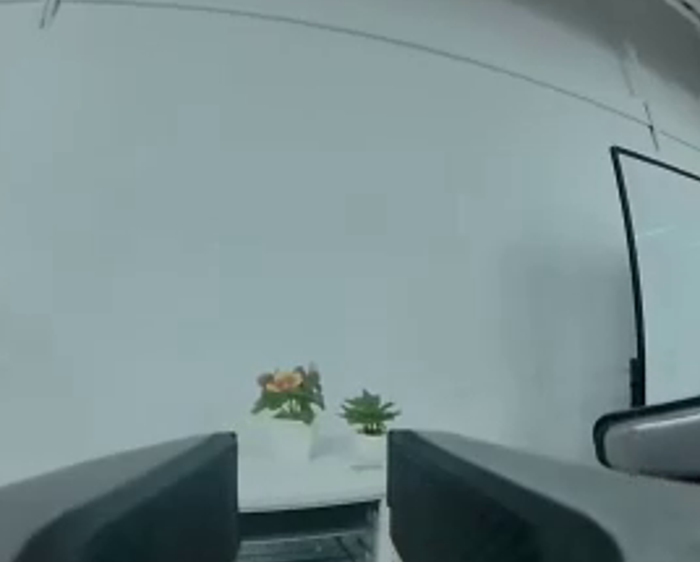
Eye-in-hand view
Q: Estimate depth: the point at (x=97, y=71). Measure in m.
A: 0.807
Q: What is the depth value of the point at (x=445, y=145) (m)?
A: 1.128
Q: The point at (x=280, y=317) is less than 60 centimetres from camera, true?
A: no
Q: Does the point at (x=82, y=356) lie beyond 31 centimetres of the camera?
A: yes
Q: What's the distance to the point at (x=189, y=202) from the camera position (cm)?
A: 86.0
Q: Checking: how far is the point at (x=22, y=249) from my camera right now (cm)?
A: 71.2
